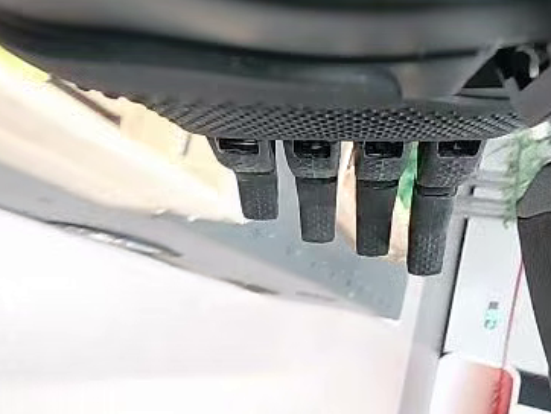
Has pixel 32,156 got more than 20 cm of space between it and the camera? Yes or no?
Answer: yes
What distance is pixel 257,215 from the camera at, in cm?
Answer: approx. 15.8 cm
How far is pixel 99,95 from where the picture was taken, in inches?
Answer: approx. 11.5 in
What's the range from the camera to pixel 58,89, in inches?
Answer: approx. 9.2 in
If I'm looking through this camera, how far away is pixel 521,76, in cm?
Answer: approx. 6.0 cm
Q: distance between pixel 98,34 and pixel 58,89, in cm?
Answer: approx. 19.2 cm
